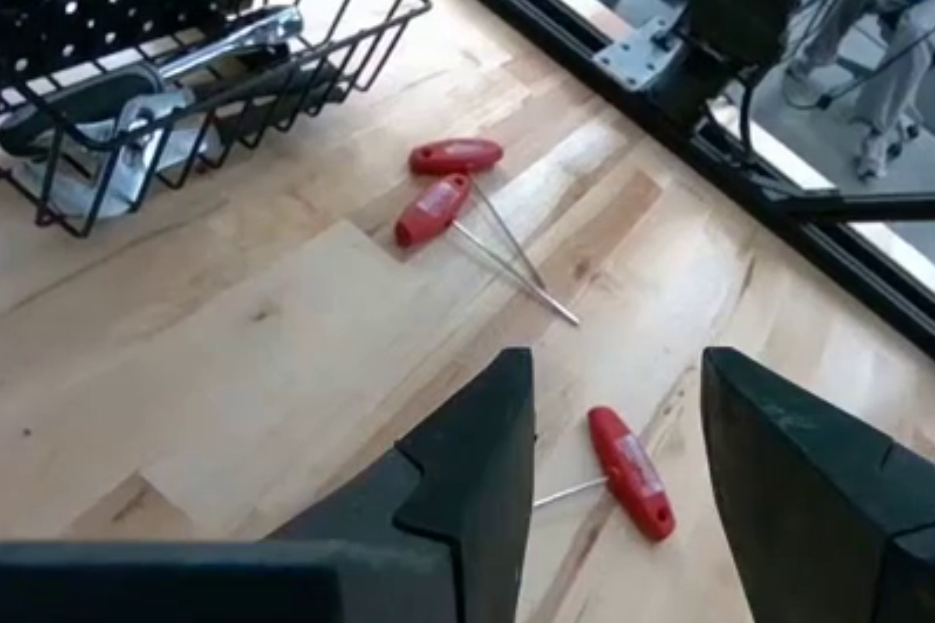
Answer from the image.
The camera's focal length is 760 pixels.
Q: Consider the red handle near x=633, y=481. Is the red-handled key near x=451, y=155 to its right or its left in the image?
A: left
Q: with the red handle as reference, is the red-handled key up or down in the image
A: up
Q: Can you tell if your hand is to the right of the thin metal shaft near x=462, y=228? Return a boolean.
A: true
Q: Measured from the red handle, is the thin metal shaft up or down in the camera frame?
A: up
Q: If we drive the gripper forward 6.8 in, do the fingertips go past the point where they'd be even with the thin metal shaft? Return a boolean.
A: false
